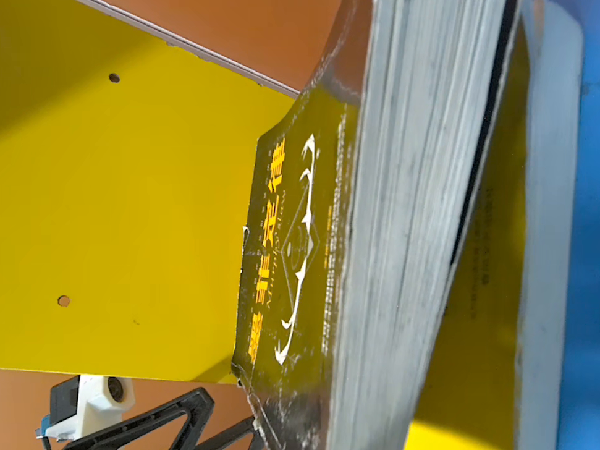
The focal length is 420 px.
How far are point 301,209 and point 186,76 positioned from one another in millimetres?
184

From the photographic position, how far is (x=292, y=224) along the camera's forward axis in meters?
0.17

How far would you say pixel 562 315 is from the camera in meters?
0.10

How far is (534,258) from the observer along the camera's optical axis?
0.337ft

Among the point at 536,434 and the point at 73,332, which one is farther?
the point at 73,332

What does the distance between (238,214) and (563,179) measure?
21.8cm

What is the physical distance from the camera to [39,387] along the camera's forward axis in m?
0.56

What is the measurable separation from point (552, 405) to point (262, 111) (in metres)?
0.26

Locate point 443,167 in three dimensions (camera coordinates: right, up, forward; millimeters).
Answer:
(26, 10, 73)

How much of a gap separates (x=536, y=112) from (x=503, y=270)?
0.04m

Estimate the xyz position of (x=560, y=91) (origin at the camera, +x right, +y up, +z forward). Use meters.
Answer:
(0.075, 0.036, 0.114)

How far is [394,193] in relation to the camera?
0.239 ft

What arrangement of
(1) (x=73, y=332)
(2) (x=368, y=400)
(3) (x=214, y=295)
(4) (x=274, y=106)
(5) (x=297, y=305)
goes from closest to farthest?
(2) (x=368, y=400), (5) (x=297, y=305), (1) (x=73, y=332), (3) (x=214, y=295), (4) (x=274, y=106)

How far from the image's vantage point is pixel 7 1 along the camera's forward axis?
262 mm

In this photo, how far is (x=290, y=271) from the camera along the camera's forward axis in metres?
0.16

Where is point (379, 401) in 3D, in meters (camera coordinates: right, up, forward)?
(0.015, -0.031, 0.073)

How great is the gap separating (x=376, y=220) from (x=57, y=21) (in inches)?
10.64

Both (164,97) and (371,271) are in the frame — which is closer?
(371,271)

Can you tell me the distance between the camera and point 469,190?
3.02 inches

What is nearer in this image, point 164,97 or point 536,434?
point 536,434

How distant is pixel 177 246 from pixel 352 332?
219 millimetres

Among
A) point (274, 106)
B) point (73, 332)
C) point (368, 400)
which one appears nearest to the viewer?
point (368, 400)

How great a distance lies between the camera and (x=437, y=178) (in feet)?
0.24
